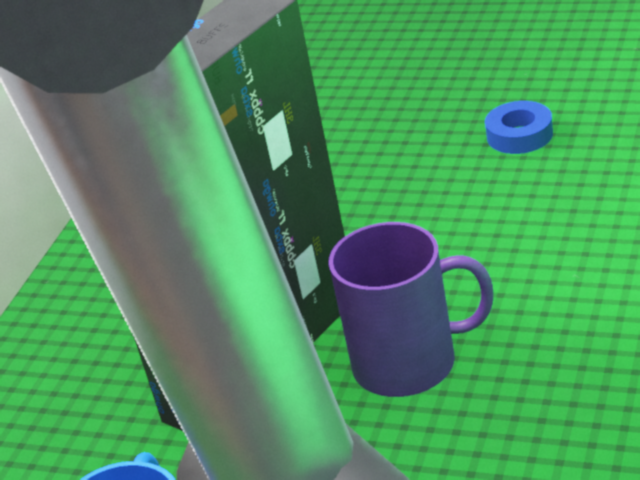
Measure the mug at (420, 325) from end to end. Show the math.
Actual size ≈ 12.8 cm
Edge pixels: (399, 222), (434, 386)
Size in pixels = √((434 - 399)² + (386 - 222)²) = 168 px
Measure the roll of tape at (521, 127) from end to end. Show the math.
Actual size ≈ 6.1 cm
Edge pixels: (486, 127), (552, 127)
Size in pixels = 552 - 486 = 66 px
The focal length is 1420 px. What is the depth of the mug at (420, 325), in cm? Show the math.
Depth = focal length × actual size / size in pixels = 1420 × 12.8 / 168 = 108.2 cm
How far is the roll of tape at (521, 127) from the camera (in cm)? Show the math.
Depth = focal length × actual size / size in pixels = 1420 × 6.1 / 66 = 131.2 cm
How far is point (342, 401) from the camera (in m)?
1.10
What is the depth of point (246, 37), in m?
0.99
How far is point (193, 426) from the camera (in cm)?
71.0
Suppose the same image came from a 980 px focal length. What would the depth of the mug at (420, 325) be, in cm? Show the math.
Depth = focal length × actual size / size in pixels = 980 × 12.8 / 168 = 74.7 cm
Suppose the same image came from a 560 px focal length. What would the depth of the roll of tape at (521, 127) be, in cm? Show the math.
Depth = focal length × actual size / size in pixels = 560 × 6.1 / 66 = 51.8 cm
